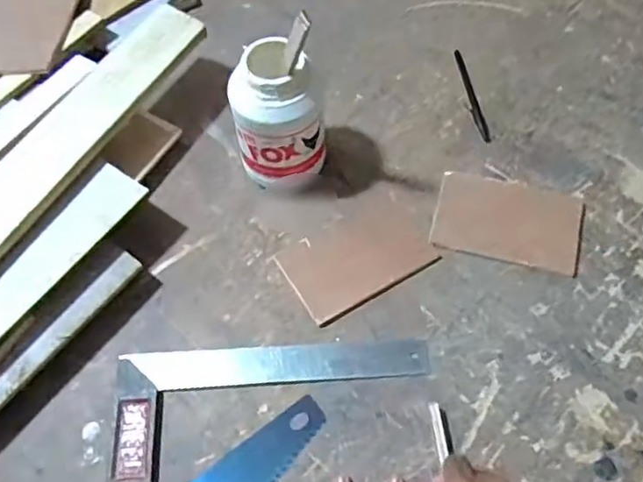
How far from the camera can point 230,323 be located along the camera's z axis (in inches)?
24.35

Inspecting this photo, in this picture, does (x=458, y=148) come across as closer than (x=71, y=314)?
No

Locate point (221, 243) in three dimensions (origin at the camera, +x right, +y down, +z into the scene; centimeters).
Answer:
(-11.0, 0.2, 66.1)

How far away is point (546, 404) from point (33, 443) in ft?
1.59

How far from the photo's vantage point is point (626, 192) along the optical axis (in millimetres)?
676

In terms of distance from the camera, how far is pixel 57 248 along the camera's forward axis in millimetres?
591

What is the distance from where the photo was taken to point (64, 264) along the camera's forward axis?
58.4 cm

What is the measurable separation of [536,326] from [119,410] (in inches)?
16.34

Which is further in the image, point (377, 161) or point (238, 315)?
point (377, 161)

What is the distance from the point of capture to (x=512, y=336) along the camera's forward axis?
60.6cm

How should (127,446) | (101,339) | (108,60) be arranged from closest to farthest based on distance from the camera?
(127,446) < (101,339) < (108,60)

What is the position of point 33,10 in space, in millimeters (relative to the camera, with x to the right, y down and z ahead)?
(-363, -290, 749)

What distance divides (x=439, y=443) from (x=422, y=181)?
0.29 metres

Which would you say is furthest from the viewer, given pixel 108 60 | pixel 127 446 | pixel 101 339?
pixel 108 60

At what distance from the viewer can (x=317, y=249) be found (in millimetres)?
650

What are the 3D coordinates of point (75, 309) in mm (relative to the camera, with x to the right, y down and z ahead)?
(-245, 69, 594)

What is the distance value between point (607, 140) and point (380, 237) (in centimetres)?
29.4

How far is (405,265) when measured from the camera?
0.64 metres

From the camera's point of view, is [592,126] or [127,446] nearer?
[127,446]

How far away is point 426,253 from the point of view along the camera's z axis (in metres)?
0.65

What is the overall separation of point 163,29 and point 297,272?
1.069 feet

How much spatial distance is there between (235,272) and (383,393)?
0.654 feet

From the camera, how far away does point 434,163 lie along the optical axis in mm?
702
